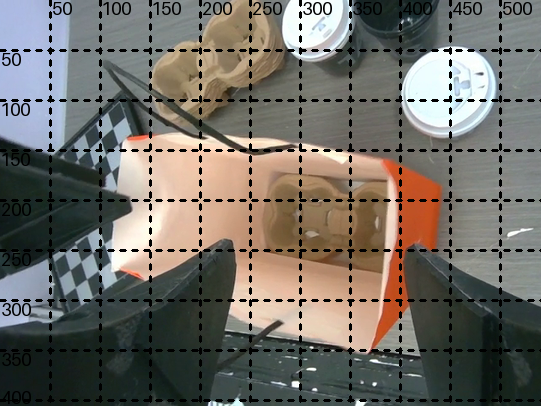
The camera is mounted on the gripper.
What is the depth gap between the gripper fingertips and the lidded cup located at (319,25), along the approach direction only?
33.7 centimetres

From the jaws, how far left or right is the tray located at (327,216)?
Right 0.6 centimetres

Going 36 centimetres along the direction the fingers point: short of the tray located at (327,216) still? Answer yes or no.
No

